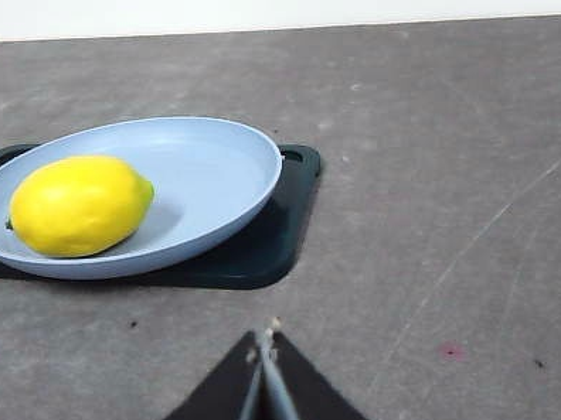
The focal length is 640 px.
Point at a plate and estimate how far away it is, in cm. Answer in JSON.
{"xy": [213, 168], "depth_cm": 45.0}
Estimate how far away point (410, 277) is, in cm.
34.7
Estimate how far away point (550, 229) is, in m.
0.370
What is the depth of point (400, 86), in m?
0.578
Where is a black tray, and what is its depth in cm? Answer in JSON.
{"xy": [257, 258], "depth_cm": 36.5}
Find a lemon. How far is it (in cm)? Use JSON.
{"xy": [77, 205], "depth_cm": 34.5}
